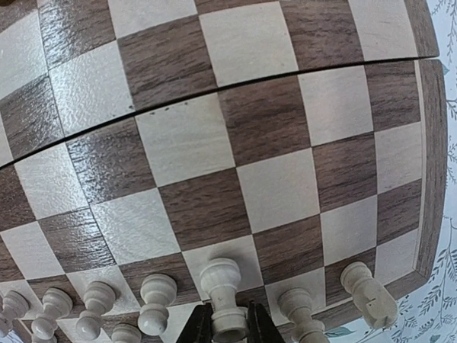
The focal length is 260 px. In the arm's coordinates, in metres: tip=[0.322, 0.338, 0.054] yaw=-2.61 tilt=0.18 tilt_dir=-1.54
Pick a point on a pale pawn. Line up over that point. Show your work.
Pale pawn: pixel (99, 296)
Where the gripper would land: (224, 284)
Gap right in the picture ≈ -0.057 m
Gap up in the picture ≈ -0.001 m
Picture right, in the arm's axes = (cos(yaw), sin(yaw)) = (cos(-2.61), sin(-2.61)) = (-0.862, -0.507)
Picture up, in the arm's axes = (-sin(yaw), cos(yaw)) = (0.507, -0.862)
Move = gap right × picture right + gap up × picture up = -0.057 × (-0.862, -0.507) + (-0.001) × (0.507, -0.862) = (0.049, 0.030) m
New position = tip + move = (0.322, 0.338) + (0.049, 0.030) = (0.371, 0.368) m
Distance to move = √(0.049² + 0.030²) = 0.057 m
Lined up already (within 0.02 m)? 0.057 ≥ 0.02, so no
